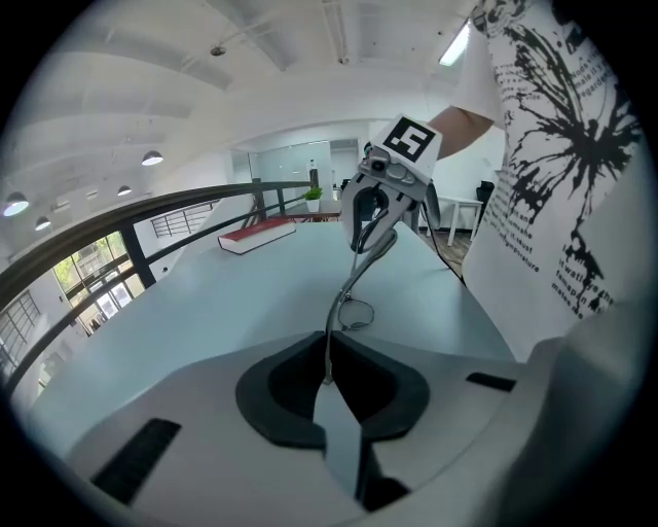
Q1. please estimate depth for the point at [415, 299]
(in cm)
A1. ~24.4 centimetres

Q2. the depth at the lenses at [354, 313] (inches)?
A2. ~9.1 inches

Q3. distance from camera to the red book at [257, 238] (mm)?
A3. ~525 millimetres

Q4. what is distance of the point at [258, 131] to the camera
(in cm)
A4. ~275.2 centimetres

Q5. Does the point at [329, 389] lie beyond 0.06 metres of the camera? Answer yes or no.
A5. yes

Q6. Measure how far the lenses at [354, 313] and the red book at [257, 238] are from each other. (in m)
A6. ~0.443 metres

